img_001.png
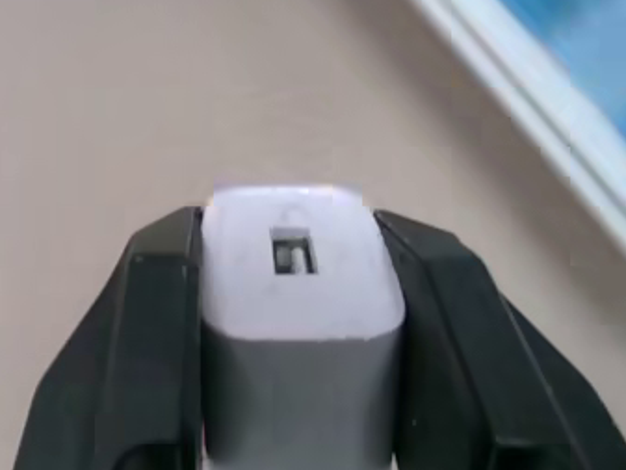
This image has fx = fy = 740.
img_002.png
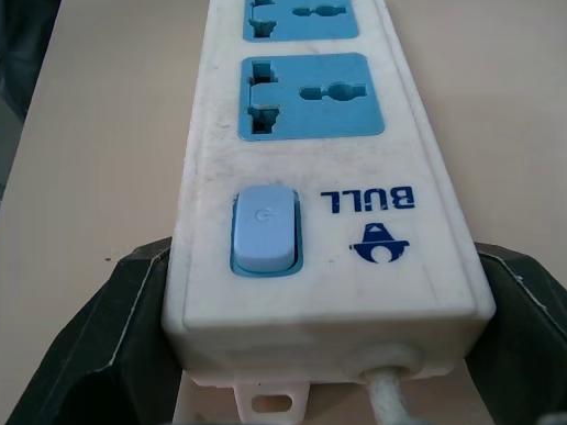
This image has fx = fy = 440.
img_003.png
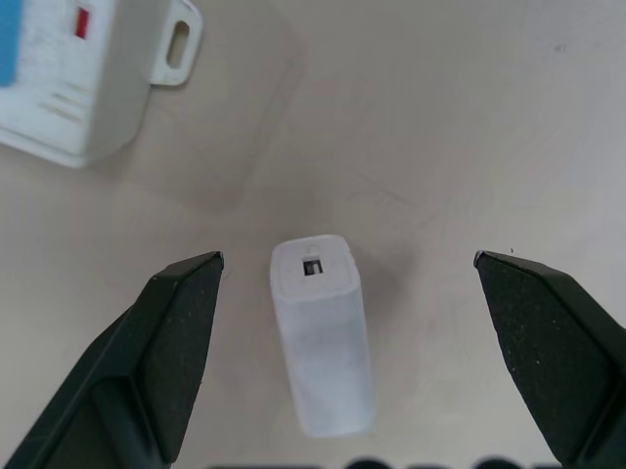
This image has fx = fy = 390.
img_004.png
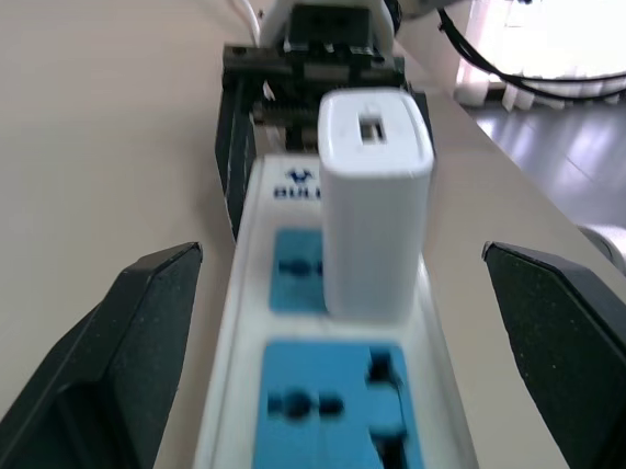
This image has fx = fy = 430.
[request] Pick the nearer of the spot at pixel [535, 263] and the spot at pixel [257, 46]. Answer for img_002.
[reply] The spot at pixel [535, 263]
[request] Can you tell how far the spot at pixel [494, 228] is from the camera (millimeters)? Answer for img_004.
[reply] 201 millimetres
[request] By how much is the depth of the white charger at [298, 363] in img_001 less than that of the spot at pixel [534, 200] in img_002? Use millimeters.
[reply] 49 millimetres
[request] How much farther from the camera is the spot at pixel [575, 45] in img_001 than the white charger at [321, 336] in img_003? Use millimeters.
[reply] 50 millimetres
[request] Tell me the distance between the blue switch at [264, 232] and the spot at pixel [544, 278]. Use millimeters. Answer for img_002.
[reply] 47 millimetres
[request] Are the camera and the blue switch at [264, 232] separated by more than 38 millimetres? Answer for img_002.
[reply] Yes
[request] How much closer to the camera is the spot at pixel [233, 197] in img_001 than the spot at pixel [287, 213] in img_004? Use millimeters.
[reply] 55 millimetres
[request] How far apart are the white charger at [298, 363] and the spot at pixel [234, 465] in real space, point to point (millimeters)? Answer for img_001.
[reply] 16 millimetres
